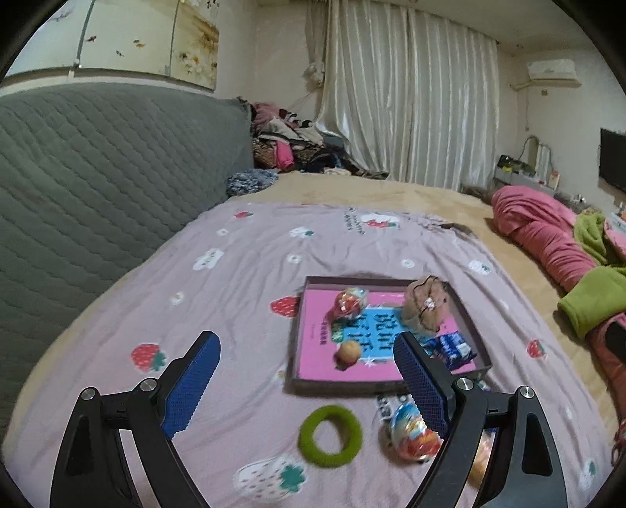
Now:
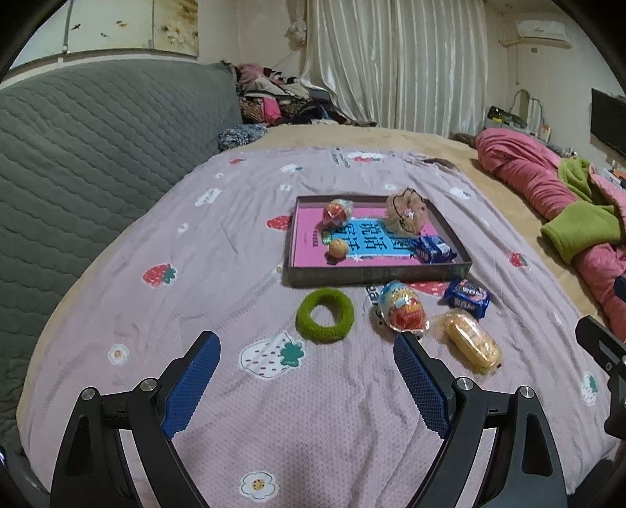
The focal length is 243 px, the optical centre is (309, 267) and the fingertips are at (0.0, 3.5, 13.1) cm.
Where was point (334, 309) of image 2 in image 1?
[340, 428]
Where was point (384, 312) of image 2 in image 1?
[395, 438]
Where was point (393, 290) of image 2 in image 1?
[408, 417]
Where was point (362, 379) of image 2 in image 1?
[364, 504]
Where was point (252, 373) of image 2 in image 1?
[248, 496]
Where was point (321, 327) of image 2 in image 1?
[325, 451]
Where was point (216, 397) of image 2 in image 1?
out of view
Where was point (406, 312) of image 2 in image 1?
[419, 443]
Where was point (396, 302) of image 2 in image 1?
[411, 433]
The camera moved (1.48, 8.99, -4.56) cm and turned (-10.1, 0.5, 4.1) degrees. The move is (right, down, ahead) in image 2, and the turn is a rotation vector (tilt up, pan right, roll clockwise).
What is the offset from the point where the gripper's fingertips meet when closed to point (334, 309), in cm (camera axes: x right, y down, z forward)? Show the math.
Same point in image 1: (340, 428)
Lens distortion: too large to triangulate
Estimated depth ≈ 32.2 cm
Right of the camera ≈ 3.4 cm
Down from the camera ≈ 5.7 cm
Offset = (right, down, depth) - fingertips = (3.4, 5.7, 32.2) - (0.0, 3.5, 13.1) = (3.4, 2.2, 19.1) cm
Is that point where the fingertips would close? no
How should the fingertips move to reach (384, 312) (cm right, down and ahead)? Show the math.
Same point in image 1: (395, 438)
Lens distortion: too large to triangulate
Estimated depth ≈ 28.1 cm
Right of the camera ≈ 9.1 cm
Down from the camera ≈ 5.4 cm
Offset = (right, down, depth) - fingertips = (9.1, 5.4, 28.1) - (0.0, 3.5, 13.1) = (9.1, 1.9, 15.0) cm
Is that point where the fingertips would close? no
